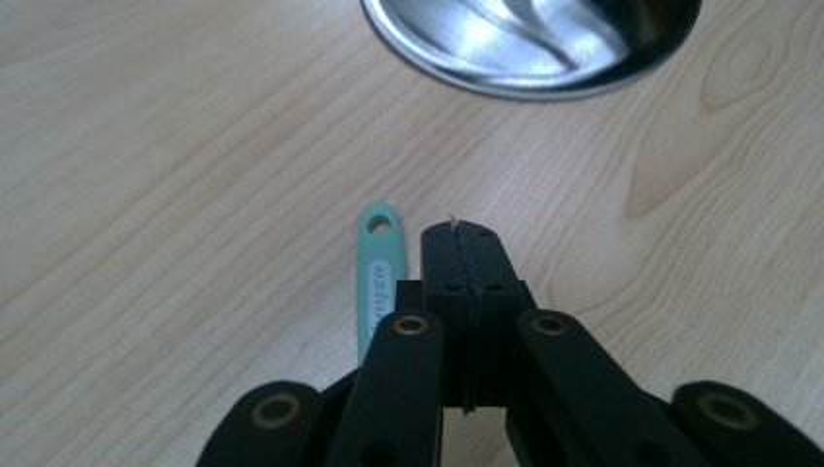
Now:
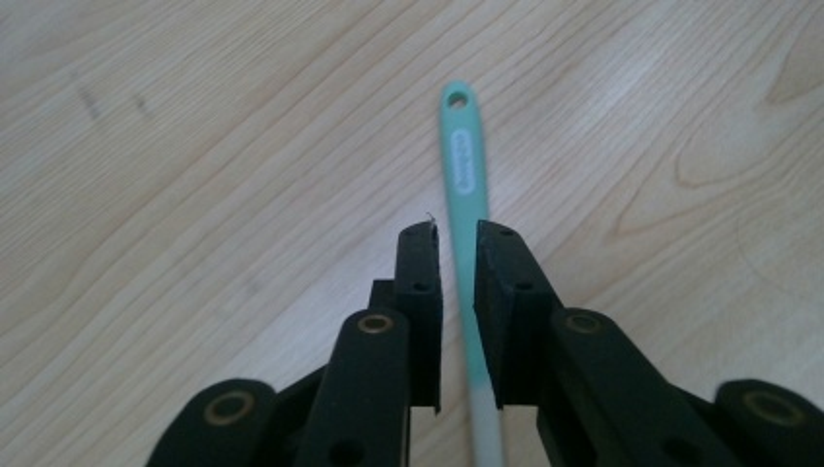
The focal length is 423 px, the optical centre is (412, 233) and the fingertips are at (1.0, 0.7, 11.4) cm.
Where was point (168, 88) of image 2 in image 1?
out of view
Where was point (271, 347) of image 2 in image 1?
out of view
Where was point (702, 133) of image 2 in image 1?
[570, 254]
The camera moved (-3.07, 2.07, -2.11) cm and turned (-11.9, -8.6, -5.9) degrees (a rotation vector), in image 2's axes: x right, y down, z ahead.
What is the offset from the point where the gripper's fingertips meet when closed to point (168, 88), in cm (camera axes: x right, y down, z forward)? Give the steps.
Match in image 1: out of view, so can't triangulate
Depth: about 18.6 cm
Right of the camera = (x - centre x) * depth / focal length = (168 - 412) * 18.6 / 423 = -10.7 cm
Down from the camera = (y - centre y) * depth / focal length = (88 - 233) * 18.6 / 423 = -6.4 cm
Offset = (right, down, depth) - fingertips = (-10.7, -6.4, 18.6) - (1.0, 0.7, 11.4) = (-11.7, -7.1, 7.2) cm
Between the fingers? no
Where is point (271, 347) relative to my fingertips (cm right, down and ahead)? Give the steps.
Match in image 1: out of view, so can't triangulate
Depth: about 15.8 cm
Right of the camera = (x - centre x) * depth / focal length = (271 - 412) * 15.8 / 423 = -5.3 cm
Down from the camera = (y - centre y) * depth / focal length = (347 - 233) * 15.8 / 423 = 4.3 cm
Offset = (right, down, depth) - fingertips = (-5.3, 4.3, 15.8) - (1.0, 0.7, 11.4) = (-6.3, 3.6, 4.4) cm
Between the fingers? no
